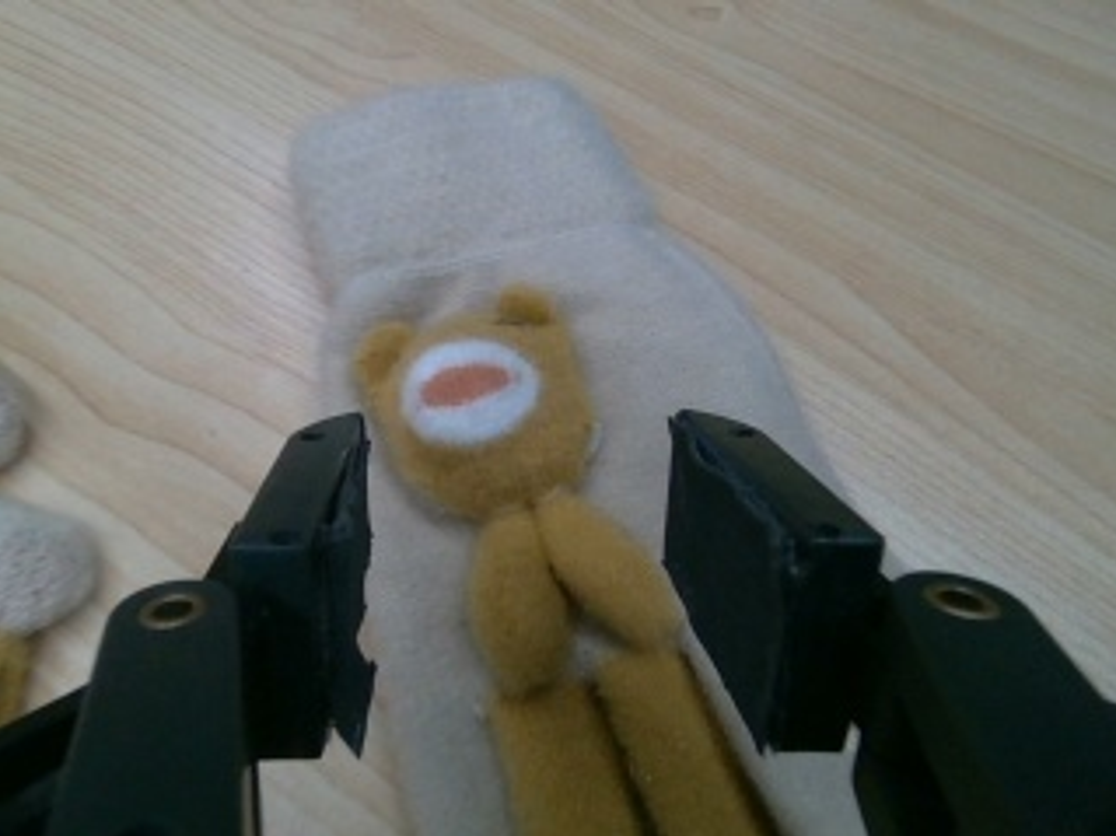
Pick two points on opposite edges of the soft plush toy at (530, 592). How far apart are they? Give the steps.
Physical span ~ 3.3 cm
Edge pixels: (470, 615), (641, 551)
Span in pixels = sqrt((641 - 470)**2 + (615 - 551)**2) = 183 px
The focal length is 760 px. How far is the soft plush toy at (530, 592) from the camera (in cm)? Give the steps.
Depth = focal length * physical span / span in pixels = 760 * 3.3 / 183 = 13.7 cm
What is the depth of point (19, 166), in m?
0.197
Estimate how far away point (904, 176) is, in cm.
19.2
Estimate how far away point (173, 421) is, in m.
0.165
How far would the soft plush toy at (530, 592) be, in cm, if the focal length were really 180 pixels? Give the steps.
Depth = focal length * physical span / span in pixels = 180 * 3.3 / 183 = 3.2 cm
